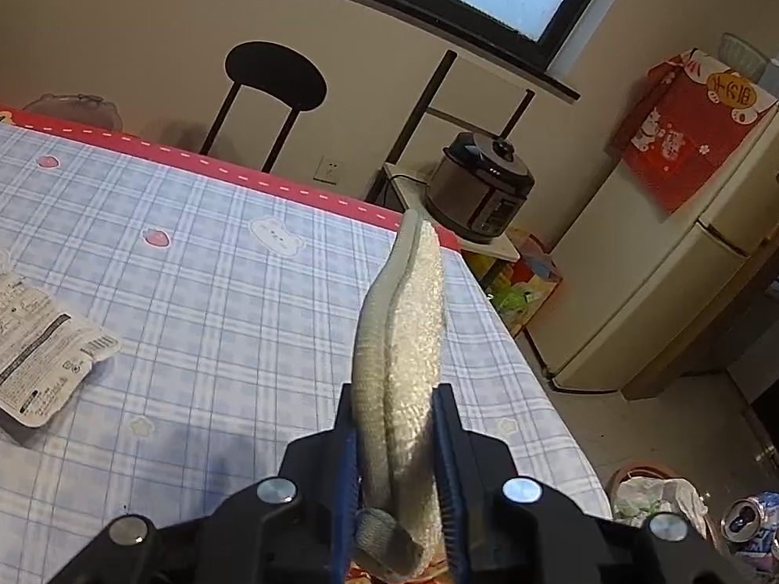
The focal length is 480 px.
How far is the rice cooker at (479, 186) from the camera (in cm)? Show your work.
True span ≈ 25.8 cm
Edges: (441, 161), (517, 211)
Apparent span = √((517 − 441)² + (211 − 161)²) = 91 px
Distance = focal length × true span ÷ apparent span = 480 × 25.8 ÷ 91 = 136.1 cm
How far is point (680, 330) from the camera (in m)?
1.772
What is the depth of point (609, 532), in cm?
6.7
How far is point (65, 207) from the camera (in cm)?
40.6
